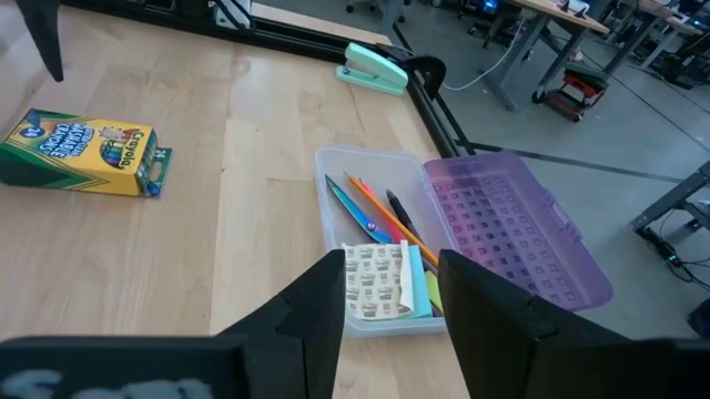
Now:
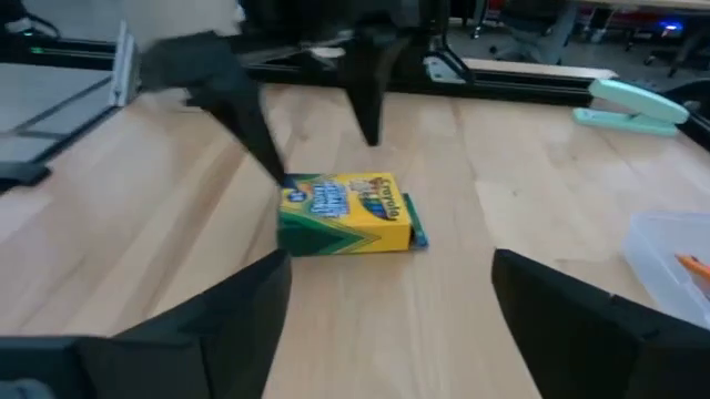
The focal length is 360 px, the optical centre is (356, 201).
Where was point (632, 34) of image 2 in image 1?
[464, 4]
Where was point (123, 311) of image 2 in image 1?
out of view
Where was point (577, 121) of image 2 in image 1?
[336, 76]
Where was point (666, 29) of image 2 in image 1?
[486, 5]
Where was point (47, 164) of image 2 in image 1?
out of view
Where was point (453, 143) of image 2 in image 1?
[221, 85]
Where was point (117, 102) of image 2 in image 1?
out of view
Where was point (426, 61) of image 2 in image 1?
[213, 4]
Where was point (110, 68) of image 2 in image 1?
out of view
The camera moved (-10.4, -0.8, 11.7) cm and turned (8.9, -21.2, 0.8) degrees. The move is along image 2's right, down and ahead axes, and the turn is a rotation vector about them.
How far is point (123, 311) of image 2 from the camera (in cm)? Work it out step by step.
Same point in image 1: out of view, so can't triangulate
Depth by eye ≈ 22.5 cm
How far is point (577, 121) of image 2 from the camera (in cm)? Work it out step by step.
Same point in image 1: (336, 76)
Lens distortion: small
Without the rotation = (336, 76) rotated by (-8.9, 21.2, -0.8) degrees = (470, 131)
Disparity in x = 470 − 577 = -107 px
Pixels from centre = 470 − 356 = 114 px
Depth = (focal length × move right − pixels from centre × move ahead) / disparity = (360 × (-10.4) − 114 × 11.7) / (-107) = (-3744 − 1333.8) / (-107) = -5077.8 / (-107) = 47.5 cm
